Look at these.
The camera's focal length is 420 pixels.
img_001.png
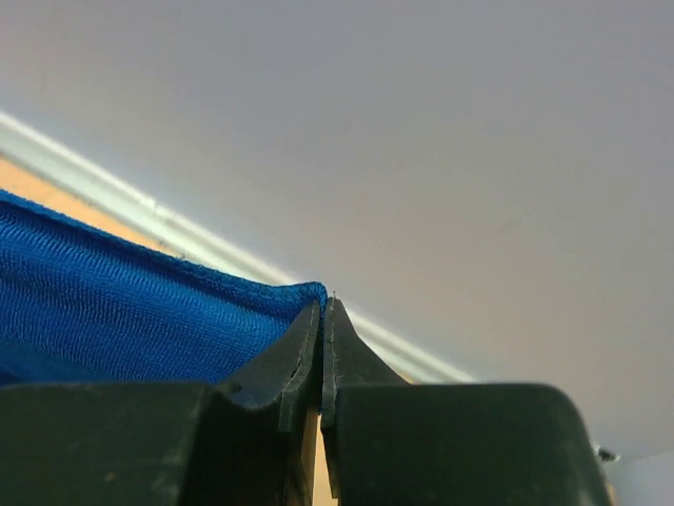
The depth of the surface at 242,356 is 15 cm.
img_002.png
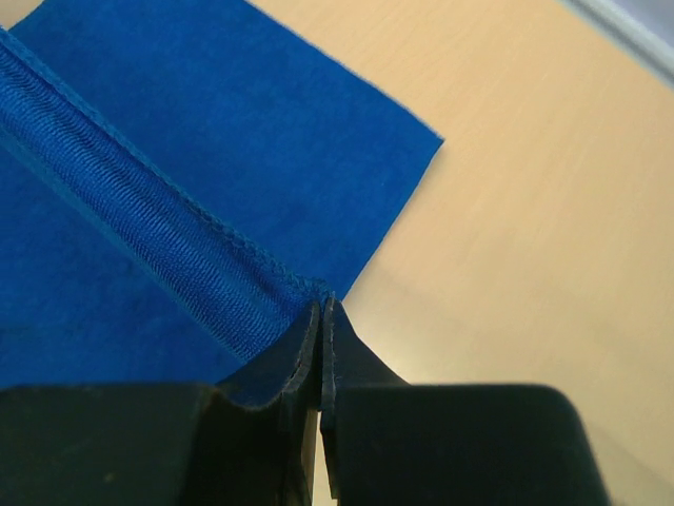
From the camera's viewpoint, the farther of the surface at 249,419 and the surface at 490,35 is the surface at 490,35.
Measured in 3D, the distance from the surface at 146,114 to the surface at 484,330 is 28 cm.
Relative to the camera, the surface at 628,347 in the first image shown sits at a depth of 35 cm.
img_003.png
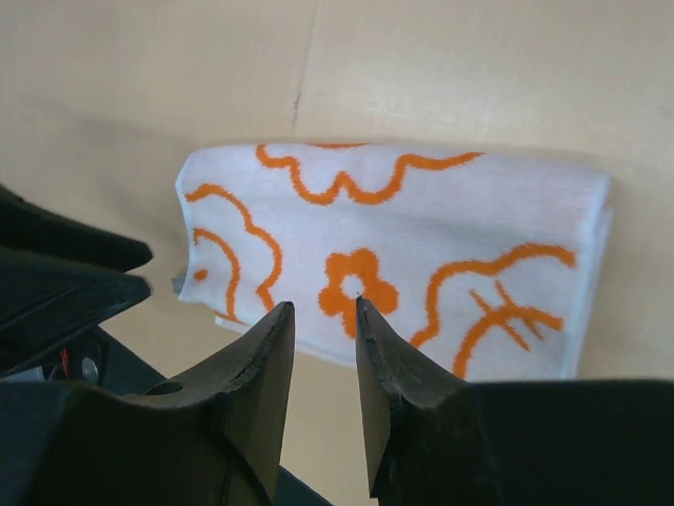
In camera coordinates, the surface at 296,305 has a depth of 27 cm.
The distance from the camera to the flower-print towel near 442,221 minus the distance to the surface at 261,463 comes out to 13 cm.
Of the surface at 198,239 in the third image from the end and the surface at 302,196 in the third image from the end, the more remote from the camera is the surface at 198,239 in the third image from the end.
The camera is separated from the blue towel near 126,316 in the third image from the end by 15 cm.
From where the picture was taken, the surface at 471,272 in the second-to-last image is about 30 cm away.
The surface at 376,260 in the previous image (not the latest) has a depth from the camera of 29 cm.
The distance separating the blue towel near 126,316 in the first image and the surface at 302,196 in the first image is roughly 21 cm.
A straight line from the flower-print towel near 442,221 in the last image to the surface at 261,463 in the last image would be 16 cm long.
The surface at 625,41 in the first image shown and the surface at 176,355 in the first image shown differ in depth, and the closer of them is the surface at 176,355 in the first image shown.
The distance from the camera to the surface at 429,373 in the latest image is 8 cm.
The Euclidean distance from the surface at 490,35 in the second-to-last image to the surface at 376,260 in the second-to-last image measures 22 cm.
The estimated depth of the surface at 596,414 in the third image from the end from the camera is 42 cm.
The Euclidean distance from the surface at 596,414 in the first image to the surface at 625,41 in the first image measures 36 cm.
